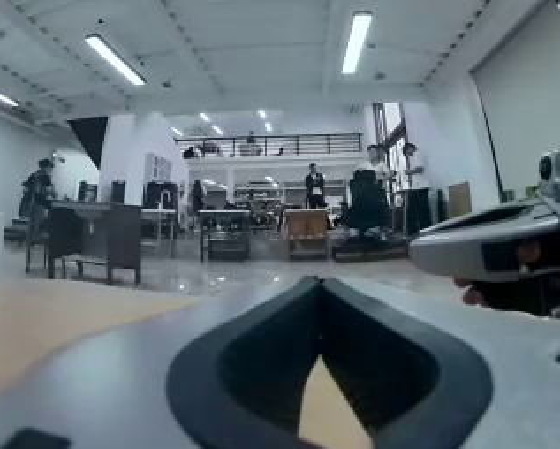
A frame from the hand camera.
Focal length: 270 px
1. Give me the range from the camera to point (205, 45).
Around 294 cm.
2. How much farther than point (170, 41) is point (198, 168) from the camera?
That's about 224 cm.
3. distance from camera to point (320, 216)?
That's 393 cm.
